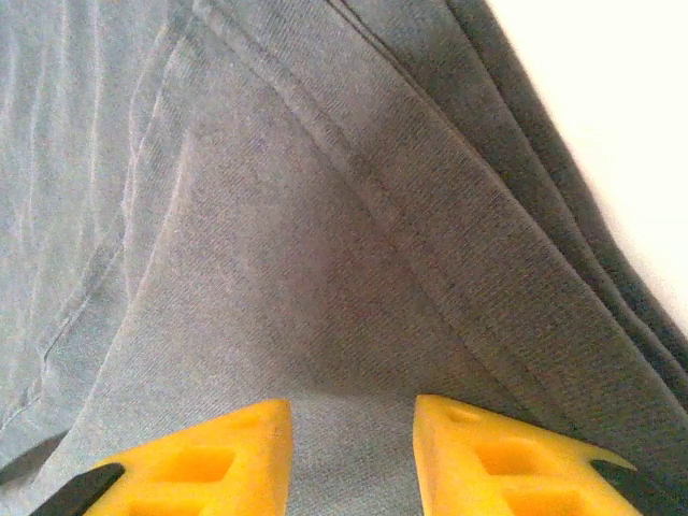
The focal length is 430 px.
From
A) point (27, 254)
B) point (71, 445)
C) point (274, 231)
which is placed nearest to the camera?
point (274, 231)

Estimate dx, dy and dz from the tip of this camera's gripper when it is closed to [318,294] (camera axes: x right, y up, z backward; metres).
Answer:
(-0.008, 0.026, -0.015)

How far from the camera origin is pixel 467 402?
0.282 ft

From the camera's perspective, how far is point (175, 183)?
0.428ft

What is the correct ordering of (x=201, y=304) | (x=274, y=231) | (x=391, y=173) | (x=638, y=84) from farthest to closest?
(x=201, y=304) → (x=274, y=231) → (x=391, y=173) → (x=638, y=84)

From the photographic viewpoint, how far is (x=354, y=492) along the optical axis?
10.8 cm

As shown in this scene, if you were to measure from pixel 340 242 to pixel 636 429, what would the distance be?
6.6cm

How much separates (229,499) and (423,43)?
0.09 meters

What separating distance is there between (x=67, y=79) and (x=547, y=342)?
198 millimetres

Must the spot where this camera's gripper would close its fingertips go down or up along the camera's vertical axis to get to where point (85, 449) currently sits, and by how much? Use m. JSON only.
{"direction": "down", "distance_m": 0.048}

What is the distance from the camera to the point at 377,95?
0.295 feet

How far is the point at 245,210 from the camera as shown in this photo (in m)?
0.12

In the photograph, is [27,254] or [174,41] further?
[27,254]

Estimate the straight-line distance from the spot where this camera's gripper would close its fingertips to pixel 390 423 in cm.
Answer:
1.2

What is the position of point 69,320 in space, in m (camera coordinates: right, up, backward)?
(-0.126, -0.027, -0.193)

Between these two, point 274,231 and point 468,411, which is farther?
point 274,231

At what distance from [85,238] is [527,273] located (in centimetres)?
17.2

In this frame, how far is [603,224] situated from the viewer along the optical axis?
0.233ft

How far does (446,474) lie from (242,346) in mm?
77

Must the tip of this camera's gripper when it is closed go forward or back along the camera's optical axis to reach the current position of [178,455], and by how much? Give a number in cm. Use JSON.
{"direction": "back", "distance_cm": 2.4}

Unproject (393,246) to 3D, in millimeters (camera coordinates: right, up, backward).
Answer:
(11, 3, -92)

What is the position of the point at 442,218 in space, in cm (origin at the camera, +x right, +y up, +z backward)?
(2.0, 0.9, -8.6)

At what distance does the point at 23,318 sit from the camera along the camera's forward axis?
224 millimetres

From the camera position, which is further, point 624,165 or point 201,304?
point 201,304

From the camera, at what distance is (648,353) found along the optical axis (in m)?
0.07

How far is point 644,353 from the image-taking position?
0.07 meters

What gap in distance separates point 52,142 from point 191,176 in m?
0.11
